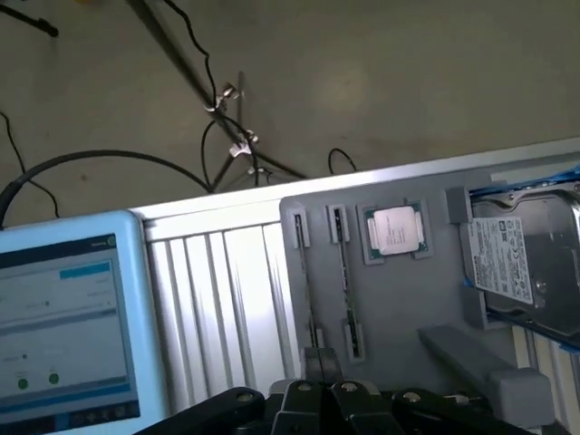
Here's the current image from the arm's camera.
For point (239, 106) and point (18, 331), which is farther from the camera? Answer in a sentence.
Point (239, 106) is more distant.

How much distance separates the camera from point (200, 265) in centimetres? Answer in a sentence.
I'd estimate 35.3 cm.

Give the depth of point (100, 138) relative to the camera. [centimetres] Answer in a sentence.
Its depth is about 120.6 cm.

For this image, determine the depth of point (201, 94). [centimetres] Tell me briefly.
47.6 cm, roughly.

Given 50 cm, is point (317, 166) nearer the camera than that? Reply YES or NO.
NO

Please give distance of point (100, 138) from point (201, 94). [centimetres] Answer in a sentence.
I get 90.8 cm.

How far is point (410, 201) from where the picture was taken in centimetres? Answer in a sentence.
The depth is 33.3 cm.

